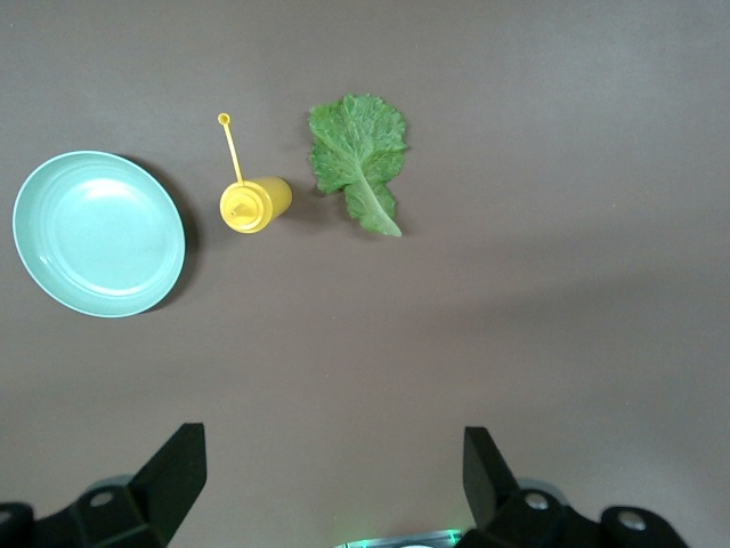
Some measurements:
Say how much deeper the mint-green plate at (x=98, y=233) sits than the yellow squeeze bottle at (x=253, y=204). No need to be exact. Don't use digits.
fifteen centimetres

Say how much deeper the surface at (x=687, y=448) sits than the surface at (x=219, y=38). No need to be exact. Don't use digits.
fifteen centimetres

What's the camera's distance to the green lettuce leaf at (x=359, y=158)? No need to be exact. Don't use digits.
fifty centimetres

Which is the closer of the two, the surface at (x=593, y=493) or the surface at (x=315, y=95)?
the surface at (x=315, y=95)

